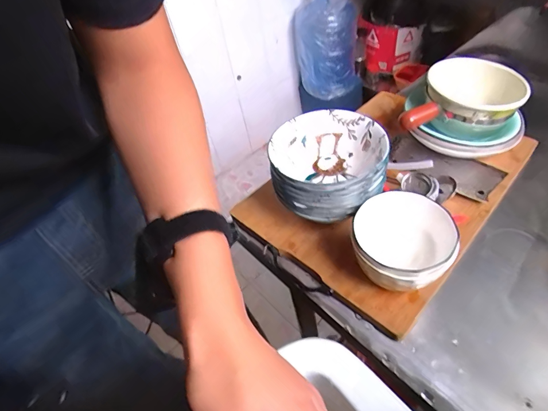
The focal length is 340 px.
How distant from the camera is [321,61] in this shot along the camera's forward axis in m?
1.562

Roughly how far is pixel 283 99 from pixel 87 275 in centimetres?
146.1

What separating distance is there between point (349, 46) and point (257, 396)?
1.605 meters

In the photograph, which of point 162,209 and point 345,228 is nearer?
point 162,209

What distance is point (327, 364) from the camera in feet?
1.041

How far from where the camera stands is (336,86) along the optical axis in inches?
63.95

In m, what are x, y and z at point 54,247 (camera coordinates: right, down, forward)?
(-0.251, 0.048, 0.411)

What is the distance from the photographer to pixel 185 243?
26.0 cm

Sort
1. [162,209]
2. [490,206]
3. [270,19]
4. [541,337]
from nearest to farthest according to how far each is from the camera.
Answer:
[162,209] → [541,337] → [490,206] → [270,19]

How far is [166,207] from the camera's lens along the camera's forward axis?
0.894ft

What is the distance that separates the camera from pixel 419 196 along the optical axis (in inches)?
16.01

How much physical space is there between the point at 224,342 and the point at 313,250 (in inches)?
10.23

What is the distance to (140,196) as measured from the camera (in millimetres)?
294

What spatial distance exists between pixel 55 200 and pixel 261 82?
1.390 meters

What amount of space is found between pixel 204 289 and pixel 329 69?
153.2cm

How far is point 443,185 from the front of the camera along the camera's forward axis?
49.2 cm

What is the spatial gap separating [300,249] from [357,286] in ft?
0.307

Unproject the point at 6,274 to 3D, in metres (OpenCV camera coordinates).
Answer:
(-0.278, 0.072, 0.376)

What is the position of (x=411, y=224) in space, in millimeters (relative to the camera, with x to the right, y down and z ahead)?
(175, 24, 420)

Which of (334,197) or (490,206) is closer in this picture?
(334,197)

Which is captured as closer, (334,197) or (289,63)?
(334,197)

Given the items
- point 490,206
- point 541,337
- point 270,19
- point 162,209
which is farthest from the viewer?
point 270,19

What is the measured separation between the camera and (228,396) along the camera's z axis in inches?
8.39
